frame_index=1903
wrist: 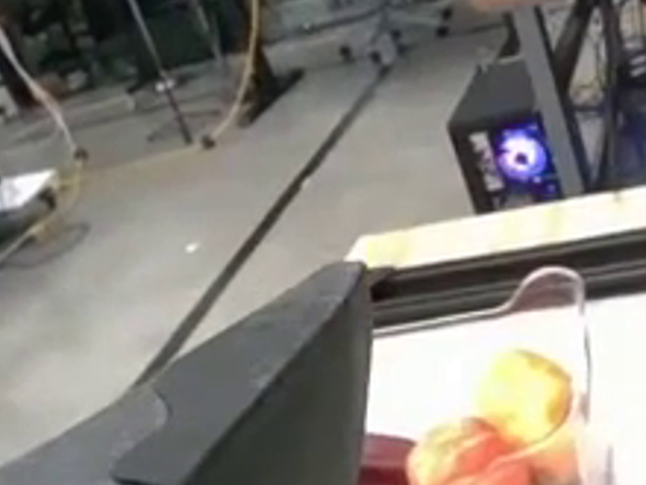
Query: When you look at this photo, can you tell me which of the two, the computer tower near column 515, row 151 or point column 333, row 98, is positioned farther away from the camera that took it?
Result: point column 333, row 98
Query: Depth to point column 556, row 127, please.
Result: roughly 2.14 m
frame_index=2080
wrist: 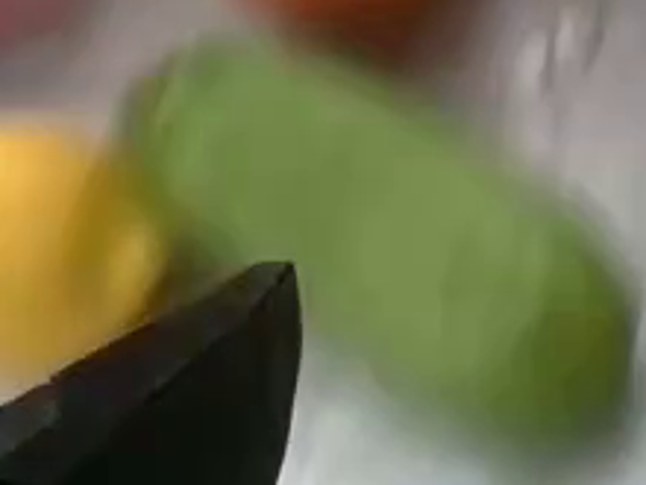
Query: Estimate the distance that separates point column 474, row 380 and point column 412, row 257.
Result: roughly 0.02 m
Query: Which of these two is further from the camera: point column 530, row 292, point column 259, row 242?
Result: point column 259, row 242
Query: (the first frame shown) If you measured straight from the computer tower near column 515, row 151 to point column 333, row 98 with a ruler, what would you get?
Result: roughly 2.64 m
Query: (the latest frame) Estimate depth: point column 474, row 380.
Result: roughly 0.16 m
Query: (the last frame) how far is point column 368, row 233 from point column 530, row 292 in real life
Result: roughly 0.03 m
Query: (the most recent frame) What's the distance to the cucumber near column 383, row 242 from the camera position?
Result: roughly 0.16 m
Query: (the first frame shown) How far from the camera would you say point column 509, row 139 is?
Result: roughly 2.32 m
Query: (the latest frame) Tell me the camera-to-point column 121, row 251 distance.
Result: roughly 0.19 m
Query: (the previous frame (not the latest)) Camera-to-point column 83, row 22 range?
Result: roughly 5.10 m
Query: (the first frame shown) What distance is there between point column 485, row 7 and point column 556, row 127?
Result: roughly 0.34 m
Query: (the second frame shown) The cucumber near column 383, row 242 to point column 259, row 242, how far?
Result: roughly 0.03 m
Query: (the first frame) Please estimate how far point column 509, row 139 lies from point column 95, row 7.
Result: roughly 3.32 m
